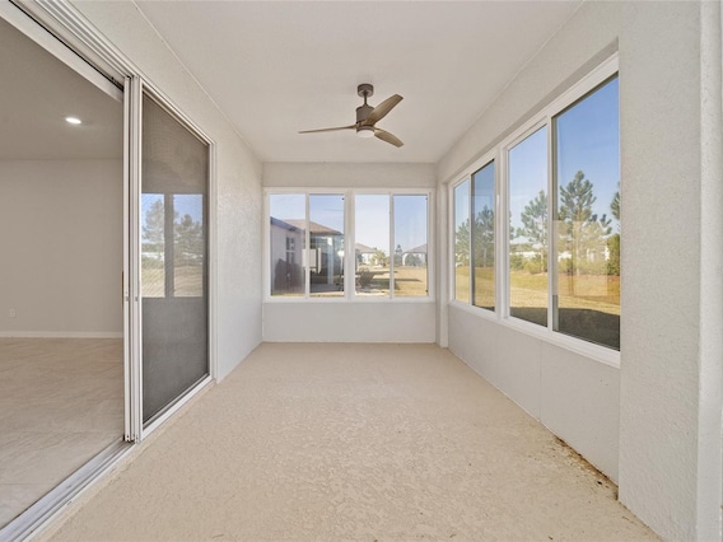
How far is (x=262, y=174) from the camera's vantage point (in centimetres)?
524

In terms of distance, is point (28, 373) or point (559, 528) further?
point (28, 373)

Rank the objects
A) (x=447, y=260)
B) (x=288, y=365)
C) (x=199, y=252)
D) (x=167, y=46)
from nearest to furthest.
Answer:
(x=167, y=46)
(x=199, y=252)
(x=288, y=365)
(x=447, y=260)

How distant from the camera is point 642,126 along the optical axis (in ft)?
5.44

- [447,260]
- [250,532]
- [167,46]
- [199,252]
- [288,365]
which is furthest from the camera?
[447,260]

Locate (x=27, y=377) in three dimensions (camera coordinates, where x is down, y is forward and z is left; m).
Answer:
(1.07, 3.40, 3.38)

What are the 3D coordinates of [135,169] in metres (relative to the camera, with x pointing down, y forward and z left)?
(-0.65, 2.18, 1.45)

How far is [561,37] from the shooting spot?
2.30m

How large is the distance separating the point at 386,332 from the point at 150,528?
4.06 m

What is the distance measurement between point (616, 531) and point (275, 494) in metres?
1.60

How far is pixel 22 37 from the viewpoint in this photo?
7.95 ft

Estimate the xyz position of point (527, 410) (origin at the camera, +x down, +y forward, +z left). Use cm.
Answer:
(113, 282, -134)

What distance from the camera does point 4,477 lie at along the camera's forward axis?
178cm

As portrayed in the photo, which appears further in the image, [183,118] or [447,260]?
[447,260]

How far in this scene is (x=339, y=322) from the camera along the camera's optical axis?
5341 mm

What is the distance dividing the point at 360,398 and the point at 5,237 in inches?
245

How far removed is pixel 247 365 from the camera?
13.3 ft

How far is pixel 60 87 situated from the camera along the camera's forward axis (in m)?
3.13

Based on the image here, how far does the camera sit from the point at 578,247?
2.40m

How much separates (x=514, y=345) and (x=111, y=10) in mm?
3640

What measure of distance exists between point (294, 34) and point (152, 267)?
6.19 feet

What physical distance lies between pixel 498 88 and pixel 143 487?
3875mm

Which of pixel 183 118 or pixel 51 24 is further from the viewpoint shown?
pixel 183 118
